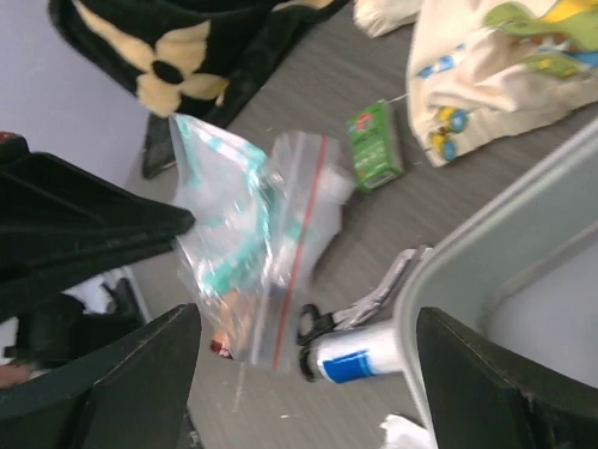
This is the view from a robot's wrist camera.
- gap between jaw tips and the scissors at x=361, y=310 in inches?
= 8.0
- gap between jaw tips and the small green box at x=377, y=161 in inches?
= 8.5
